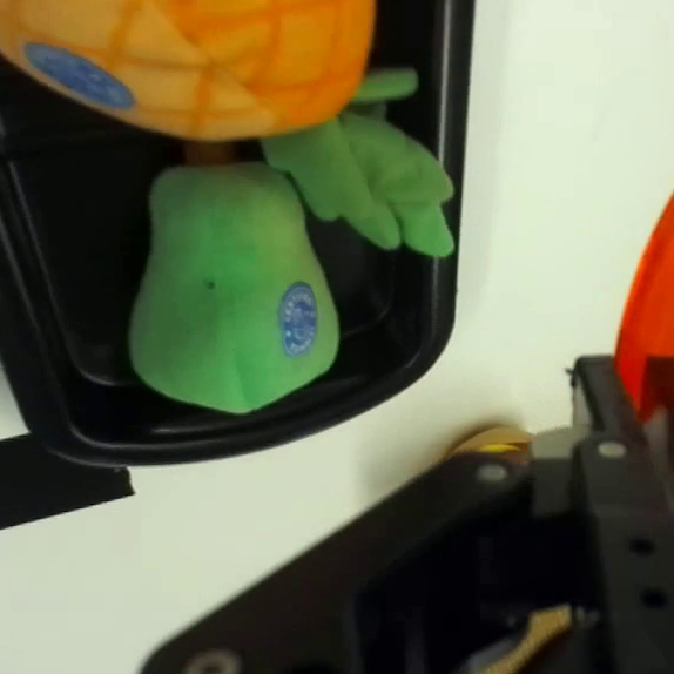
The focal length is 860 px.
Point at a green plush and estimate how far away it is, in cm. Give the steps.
Pixel: (234, 332)
Edge pixels: (234, 164), (234, 412)
Span in pixels = 412 - 164 = 248 px
Actual span ≈ 7.3 cm
Distance = focal length · actual span / span in pixels = 860 · 7.3 / 248 = 25.3 cm
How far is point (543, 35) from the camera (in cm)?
30.6
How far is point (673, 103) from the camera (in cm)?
35.3
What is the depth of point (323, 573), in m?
0.100
